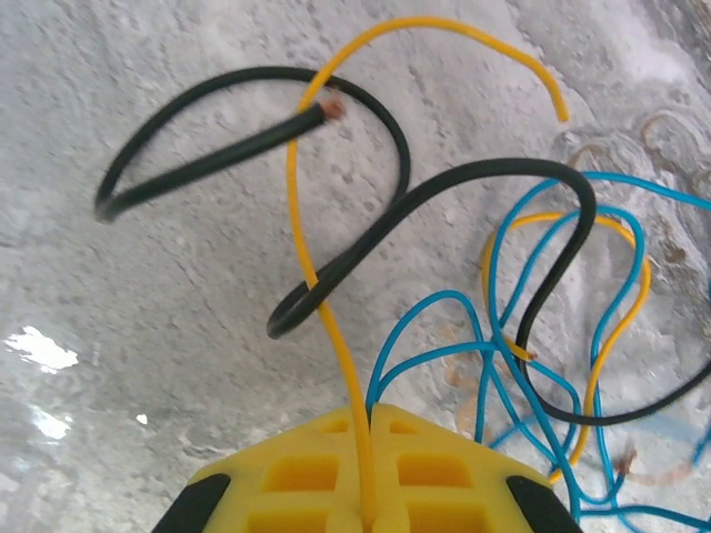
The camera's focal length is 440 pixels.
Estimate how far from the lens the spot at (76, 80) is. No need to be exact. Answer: 9cm
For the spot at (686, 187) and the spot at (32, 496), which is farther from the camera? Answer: The spot at (686, 187)
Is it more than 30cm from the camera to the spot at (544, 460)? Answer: No
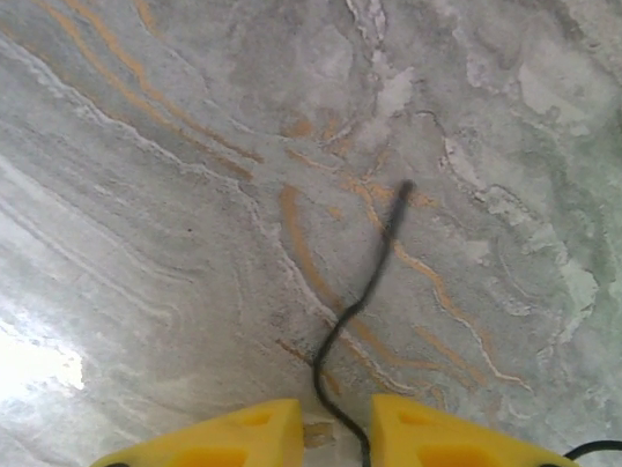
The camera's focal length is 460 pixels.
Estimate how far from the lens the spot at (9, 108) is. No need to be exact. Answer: 7cm
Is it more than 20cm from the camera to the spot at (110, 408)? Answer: No
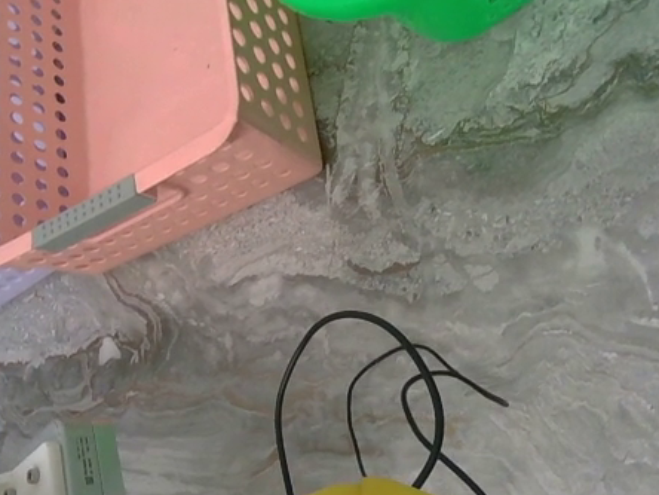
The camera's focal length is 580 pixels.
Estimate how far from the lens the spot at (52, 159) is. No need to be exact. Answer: 41cm
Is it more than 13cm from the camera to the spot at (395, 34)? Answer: Yes
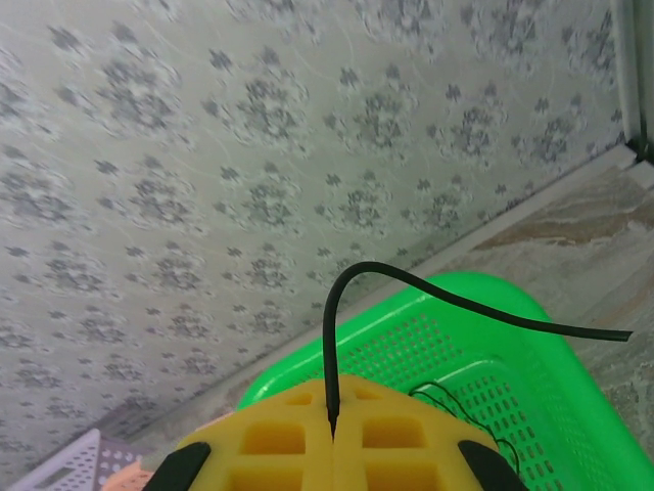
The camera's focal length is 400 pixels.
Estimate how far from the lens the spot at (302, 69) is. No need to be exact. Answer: 27cm
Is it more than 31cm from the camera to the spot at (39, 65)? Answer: No
